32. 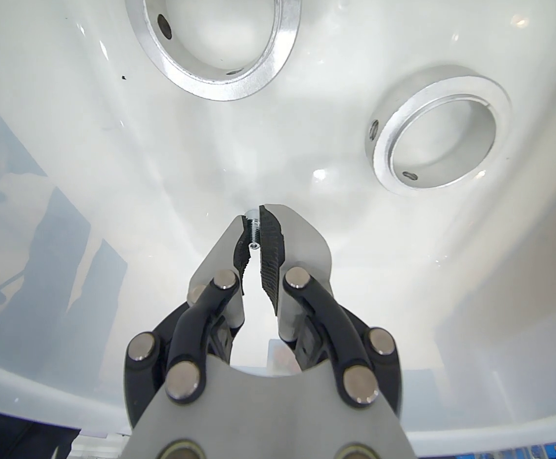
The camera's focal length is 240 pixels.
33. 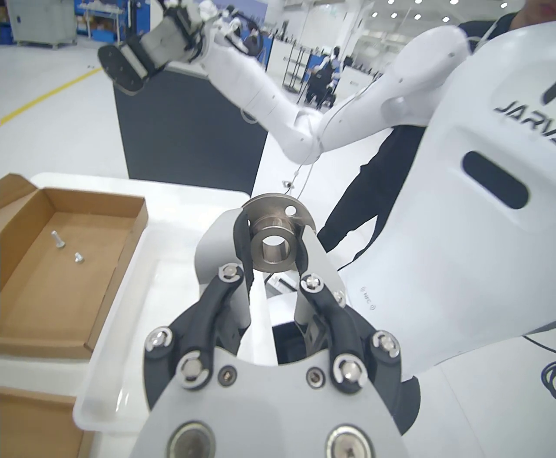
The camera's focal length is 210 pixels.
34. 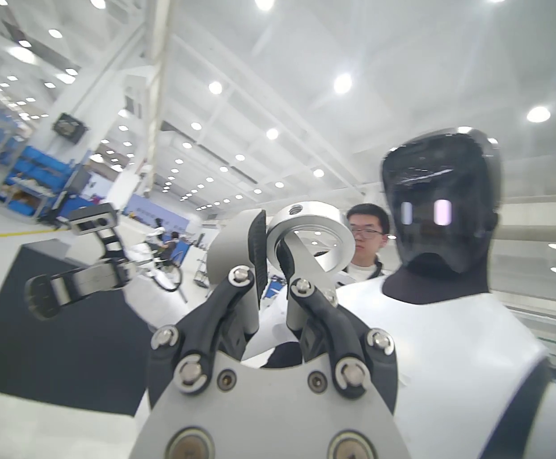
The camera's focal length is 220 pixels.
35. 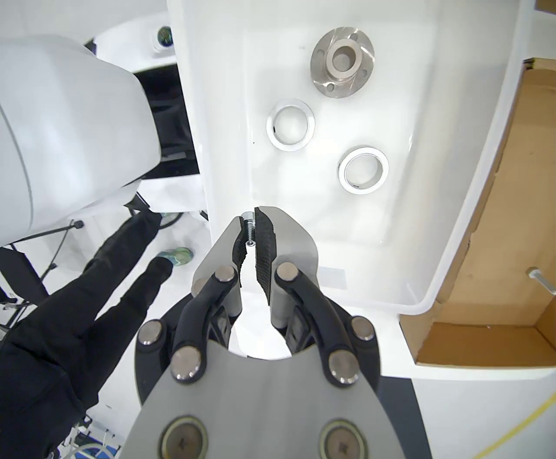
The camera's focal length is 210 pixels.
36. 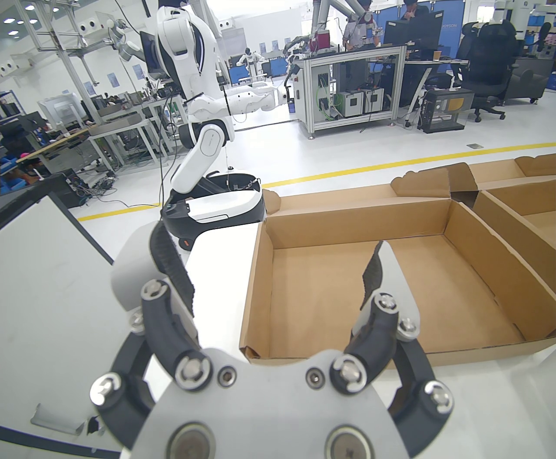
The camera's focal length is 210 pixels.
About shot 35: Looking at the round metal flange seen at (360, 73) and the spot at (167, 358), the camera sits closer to the spot at (167, 358).
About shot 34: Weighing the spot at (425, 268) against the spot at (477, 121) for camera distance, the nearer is the spot at (425, 268).
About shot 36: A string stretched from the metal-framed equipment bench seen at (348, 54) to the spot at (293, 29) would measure 104.8 inches.
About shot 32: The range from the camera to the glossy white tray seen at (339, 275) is 6.9 inches.
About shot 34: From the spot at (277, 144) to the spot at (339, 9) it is 123.6 inches.
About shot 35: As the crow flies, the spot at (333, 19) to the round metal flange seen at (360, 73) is 2.1 inches.
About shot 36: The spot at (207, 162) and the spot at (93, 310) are 41.2 inches apart.
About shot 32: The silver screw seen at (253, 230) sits 5.0 inches from the camera.
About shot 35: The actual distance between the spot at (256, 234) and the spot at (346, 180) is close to 5.7 inches.
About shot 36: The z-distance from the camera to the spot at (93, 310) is 16.8 inches.
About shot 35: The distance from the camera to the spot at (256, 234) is 4.9 inches.
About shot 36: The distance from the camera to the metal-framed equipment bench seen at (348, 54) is 90.5 inches.
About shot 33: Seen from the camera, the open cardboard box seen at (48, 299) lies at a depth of 13.1 inches.
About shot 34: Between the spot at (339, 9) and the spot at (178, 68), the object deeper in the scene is the spot at (178, 68).
